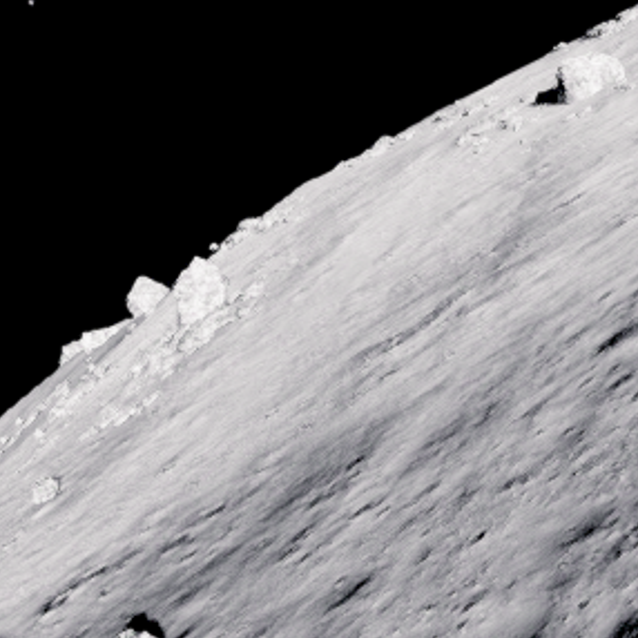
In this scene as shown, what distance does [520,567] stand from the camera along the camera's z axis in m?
9.14

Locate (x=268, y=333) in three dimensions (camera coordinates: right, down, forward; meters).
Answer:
(-2.09, 0.54, 31.91)

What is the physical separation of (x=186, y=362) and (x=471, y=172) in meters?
16.9

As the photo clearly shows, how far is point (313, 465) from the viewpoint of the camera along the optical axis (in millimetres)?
17854

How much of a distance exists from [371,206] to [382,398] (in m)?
21.7

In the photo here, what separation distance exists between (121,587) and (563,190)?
1943 centimetres

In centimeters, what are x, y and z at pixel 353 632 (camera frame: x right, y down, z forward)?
(53, 434, 1033)

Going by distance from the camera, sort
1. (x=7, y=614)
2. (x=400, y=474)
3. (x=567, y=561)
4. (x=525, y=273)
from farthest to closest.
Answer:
(x=7, y=614) → (x=525, y=273) → (x=400, y=474) → (x=567, y=561)

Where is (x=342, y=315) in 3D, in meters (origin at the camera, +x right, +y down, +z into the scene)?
(1.02, -0.21, 28.26)

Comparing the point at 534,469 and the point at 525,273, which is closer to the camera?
the point at 534,469

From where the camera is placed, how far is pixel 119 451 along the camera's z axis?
3052cm

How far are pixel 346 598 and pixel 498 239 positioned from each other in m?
16.8

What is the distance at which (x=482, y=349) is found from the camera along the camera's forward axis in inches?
694

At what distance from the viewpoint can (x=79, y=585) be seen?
2057 cm

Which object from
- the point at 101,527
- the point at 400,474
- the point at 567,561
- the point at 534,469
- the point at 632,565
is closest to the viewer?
the point at 632,565

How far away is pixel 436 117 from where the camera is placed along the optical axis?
47.8 meters

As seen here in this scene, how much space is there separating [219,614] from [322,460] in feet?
16.0

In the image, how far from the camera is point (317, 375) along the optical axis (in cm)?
2419

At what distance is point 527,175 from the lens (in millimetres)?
29907

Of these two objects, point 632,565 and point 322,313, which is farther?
point 322,313

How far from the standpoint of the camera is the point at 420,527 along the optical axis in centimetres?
1179

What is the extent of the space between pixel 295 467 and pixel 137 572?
468 cm

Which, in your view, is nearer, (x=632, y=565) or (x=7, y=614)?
(x=632, y=565)
